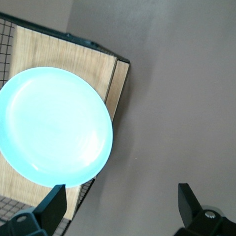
### Which way and how far, horizontally and vertically, to line the fingers up with the plate at pixel column 52, row 127, in mm? Answer in JSON. Use signs: + is right and up.
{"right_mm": -113, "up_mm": 29}

### Would the plate at pixel column 52, row 127 remain out ahead of the end effector after it moves 100 millimeters forward? Answer in JSON.
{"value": true}

